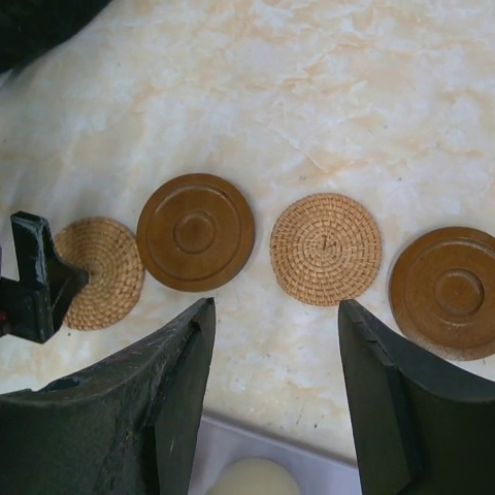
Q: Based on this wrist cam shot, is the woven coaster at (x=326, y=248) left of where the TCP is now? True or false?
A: False.
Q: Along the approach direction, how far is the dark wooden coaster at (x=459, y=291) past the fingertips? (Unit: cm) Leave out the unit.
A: 10.8
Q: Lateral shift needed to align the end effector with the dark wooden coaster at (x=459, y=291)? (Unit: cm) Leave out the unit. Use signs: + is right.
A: +14.7
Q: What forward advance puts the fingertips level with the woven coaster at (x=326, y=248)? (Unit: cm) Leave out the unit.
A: 14.8
